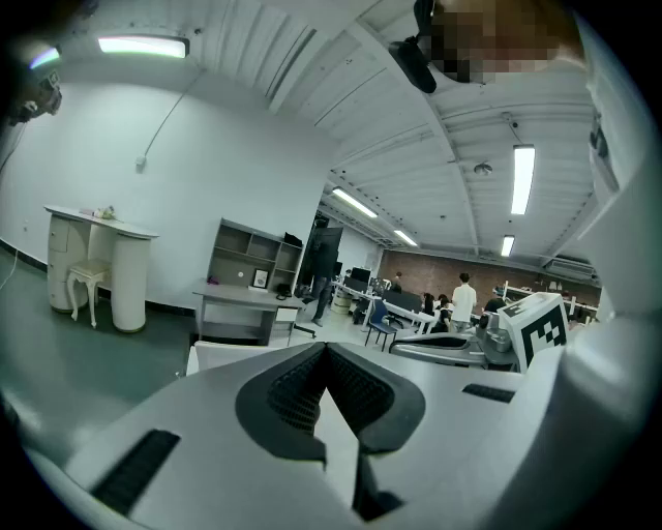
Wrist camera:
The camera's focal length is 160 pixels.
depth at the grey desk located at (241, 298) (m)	1.2
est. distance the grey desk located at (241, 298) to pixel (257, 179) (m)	1.2
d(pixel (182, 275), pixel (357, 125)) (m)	2.6
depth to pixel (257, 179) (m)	1.4
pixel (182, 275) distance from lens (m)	1.2
